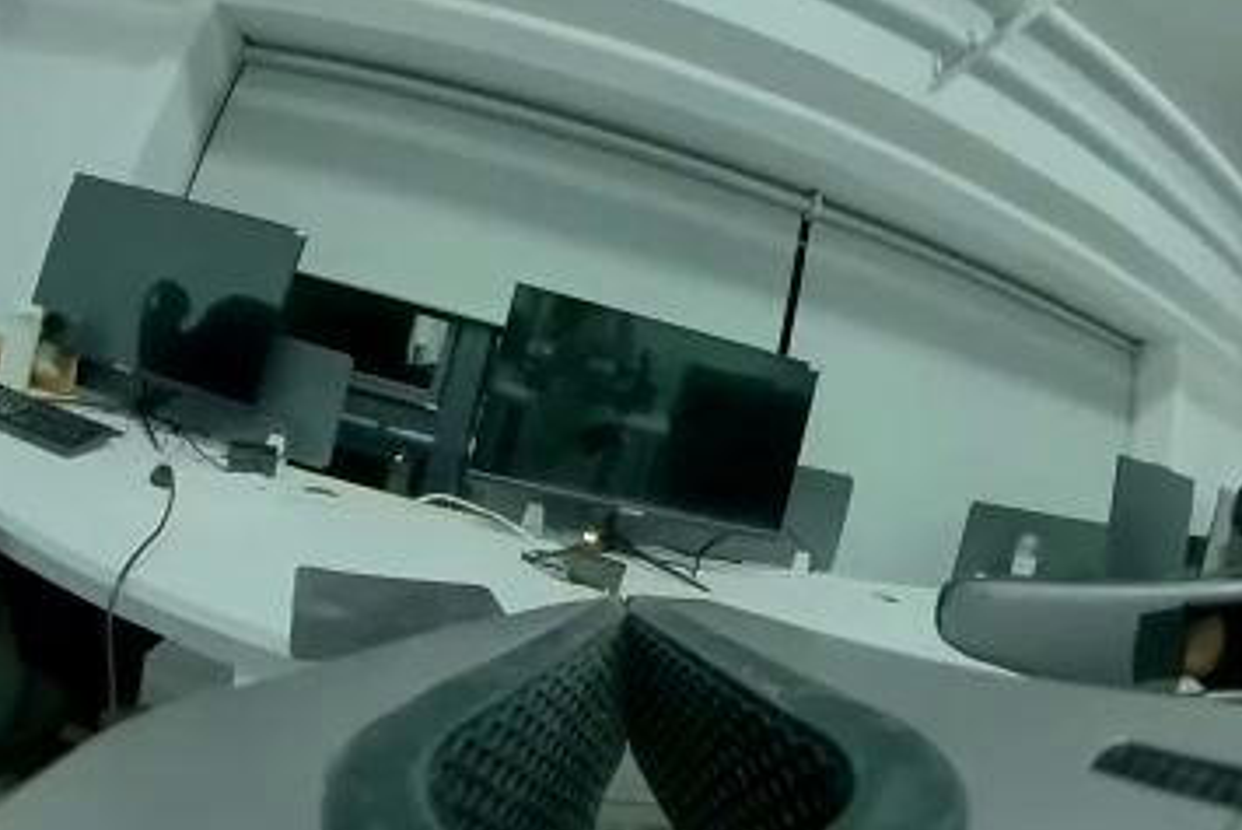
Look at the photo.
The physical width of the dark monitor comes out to 33.3 cm.
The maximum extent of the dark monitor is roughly 60.7 cm.
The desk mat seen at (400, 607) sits 56.0 cm from the camera.
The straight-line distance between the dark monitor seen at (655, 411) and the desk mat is 53.2 cm.
